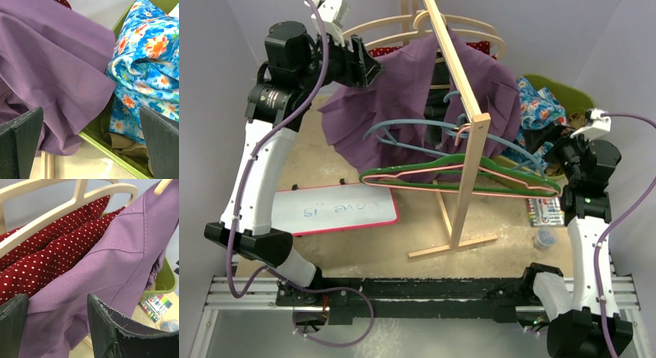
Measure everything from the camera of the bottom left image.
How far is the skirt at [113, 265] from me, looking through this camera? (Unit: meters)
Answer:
around 0.161 meters
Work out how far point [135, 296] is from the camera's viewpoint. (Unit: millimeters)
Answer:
around 224 millimeters
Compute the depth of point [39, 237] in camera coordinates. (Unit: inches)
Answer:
around 8.0 inches
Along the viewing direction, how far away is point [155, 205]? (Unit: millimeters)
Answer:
around 166 millimeters
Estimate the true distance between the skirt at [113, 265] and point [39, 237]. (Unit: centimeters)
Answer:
around 10.5 centimeters
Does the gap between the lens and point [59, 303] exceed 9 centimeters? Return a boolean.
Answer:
true
